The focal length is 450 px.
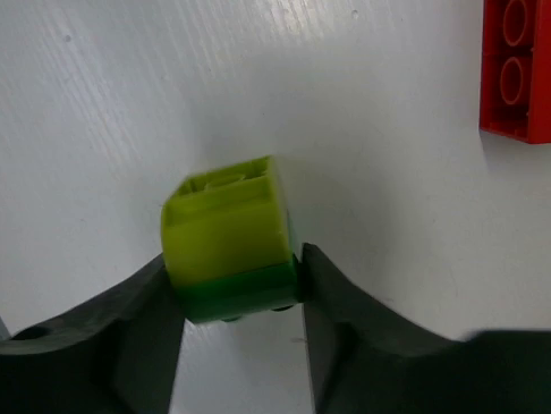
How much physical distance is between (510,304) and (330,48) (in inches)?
4.37

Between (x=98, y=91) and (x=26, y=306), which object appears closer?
(x=98, y=91)

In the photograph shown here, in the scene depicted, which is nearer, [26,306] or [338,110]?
[338,110]

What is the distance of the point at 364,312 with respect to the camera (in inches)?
3.48

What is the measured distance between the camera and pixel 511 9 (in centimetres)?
12.2

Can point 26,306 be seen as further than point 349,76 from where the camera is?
Yes

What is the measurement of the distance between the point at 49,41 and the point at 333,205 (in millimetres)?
109

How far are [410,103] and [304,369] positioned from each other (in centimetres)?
10.6

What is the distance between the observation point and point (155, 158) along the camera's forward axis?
152 millimetres

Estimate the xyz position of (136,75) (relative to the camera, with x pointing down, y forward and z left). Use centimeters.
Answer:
(-4.3, 14.4, 4.6)

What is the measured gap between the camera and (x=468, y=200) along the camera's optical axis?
0.499 ft

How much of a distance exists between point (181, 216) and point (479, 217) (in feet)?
0.335

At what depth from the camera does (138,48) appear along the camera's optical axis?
0.141 m

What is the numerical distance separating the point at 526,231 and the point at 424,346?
10.9 centimetres

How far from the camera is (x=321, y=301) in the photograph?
98 mm

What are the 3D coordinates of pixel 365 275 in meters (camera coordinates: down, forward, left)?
(0.024, 0.161, -0.032)

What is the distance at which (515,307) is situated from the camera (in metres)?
0.163

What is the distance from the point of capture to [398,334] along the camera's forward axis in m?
0.076

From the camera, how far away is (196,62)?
0.142 metres

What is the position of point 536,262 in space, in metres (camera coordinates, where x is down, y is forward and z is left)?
(0.019, 0.158, -0.091)

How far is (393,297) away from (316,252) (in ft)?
0.157
